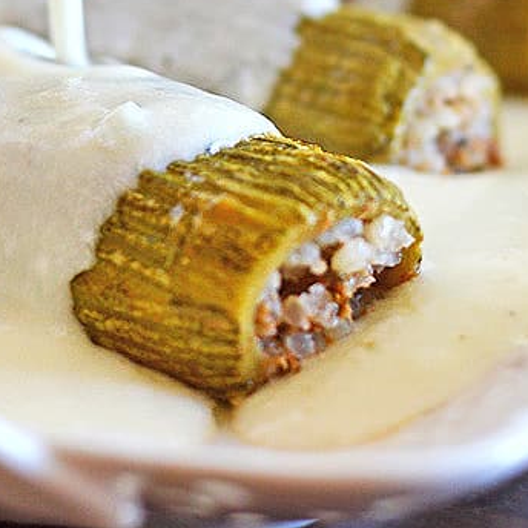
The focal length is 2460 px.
(1) Estimate the camera's range to the zucchini roll @ column 224, row 37.
Solution: Around 15.7 in.
(2) Estimate the camera's range to the rice and meat filling @ column 324, row 289.
Solution: Around 13.0 in.
(3) Estimate the camera's range to the spot at column 422, row 298.
Solution: Around 13.2 in.
